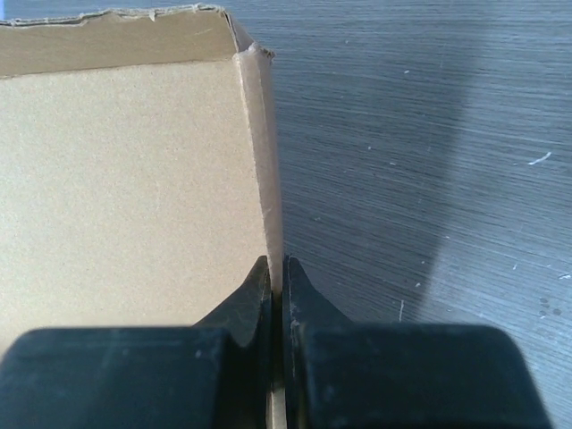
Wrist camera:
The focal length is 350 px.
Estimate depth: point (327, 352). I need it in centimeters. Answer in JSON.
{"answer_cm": 3.3}
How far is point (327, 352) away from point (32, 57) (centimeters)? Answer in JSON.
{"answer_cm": 18.0}
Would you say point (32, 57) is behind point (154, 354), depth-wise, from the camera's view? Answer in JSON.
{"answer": true}
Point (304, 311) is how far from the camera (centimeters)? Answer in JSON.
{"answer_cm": 8.6}
